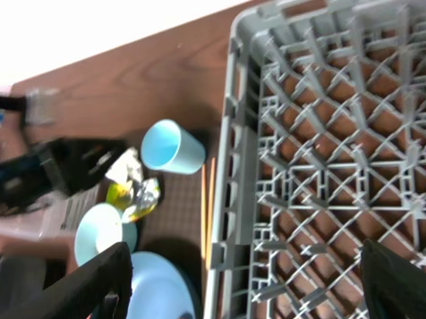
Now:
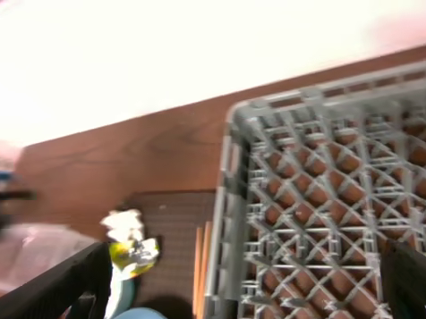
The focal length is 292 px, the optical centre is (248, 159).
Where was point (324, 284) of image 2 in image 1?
[349, 227]
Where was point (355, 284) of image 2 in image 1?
[387, 227]
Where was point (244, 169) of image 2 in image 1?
[254, 96]
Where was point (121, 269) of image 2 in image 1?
[121, 212]
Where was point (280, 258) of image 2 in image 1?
[298, 199]
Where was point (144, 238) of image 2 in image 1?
[144, 178]
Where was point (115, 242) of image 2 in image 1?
[114, 184]
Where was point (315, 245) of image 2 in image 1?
[340, 183]
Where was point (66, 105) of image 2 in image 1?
[43, 31]
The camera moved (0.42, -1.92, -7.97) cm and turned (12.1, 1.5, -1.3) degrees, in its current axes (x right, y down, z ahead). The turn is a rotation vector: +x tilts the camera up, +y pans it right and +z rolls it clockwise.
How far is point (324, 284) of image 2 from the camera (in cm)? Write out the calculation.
Same point in image 1: (349, 227)
Lens distortion: small
Without the rotation = (349, 227) rotated by (-12.1, -1.5, 1.3) degrees = (345, 298)
Parallax in x = 345 - 324 = 21 px
Pixels from centre = 345 - 248 = 97 px
Depth = (focal length × move right - pixels from centre × move ahead) / parallax = (292 × 0.42 - 97 × (-7.97)) / 21 = (122.64 - (-773.09)) / 21 = 895.73 / 21 = 42.7 cm
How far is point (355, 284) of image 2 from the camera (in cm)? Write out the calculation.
Same point in image 1: (387, 227)
Lens distortion: small
Without the rotation = (387, 227) rotated by (-12.1, -1.5, 1.3) degrees = (386, 298)
Parallax in x = 386 - 355 = 31 px
Pixels from centre = 386 - 248 = 138 px
Depth = (focal length × move right - pixels from centre × move ahead) / parallax = (292 × 0.42 - 138 × (-7.97)) / 31 = (122.64 - (-1099.86)) / 31 = 1222.5 / 31 = 39.4 cm
